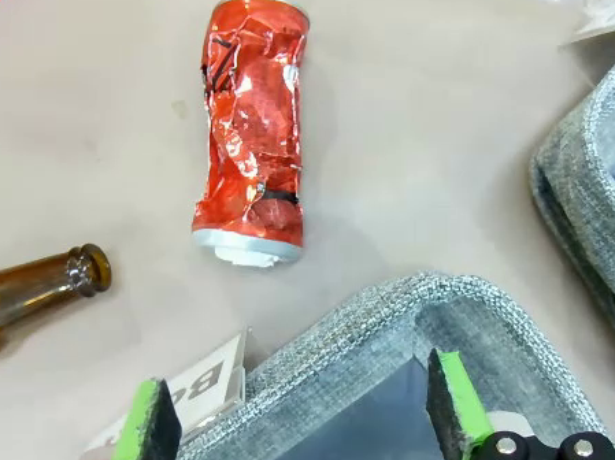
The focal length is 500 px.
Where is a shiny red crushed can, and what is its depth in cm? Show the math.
Location: (252, 134)
Opposite edges: (209, 130), (298, 133)
Apparent span = √((298 − 209)² + (133 − 130)²) = 89 px
True span ≈ 4.1 cm
Distance = focal length × true span ÷ apparent span = 500 × 4.1 ÷ 89 = 23.0 cm
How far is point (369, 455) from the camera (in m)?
0.234
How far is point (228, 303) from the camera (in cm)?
25.6
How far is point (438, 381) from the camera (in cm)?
13.0
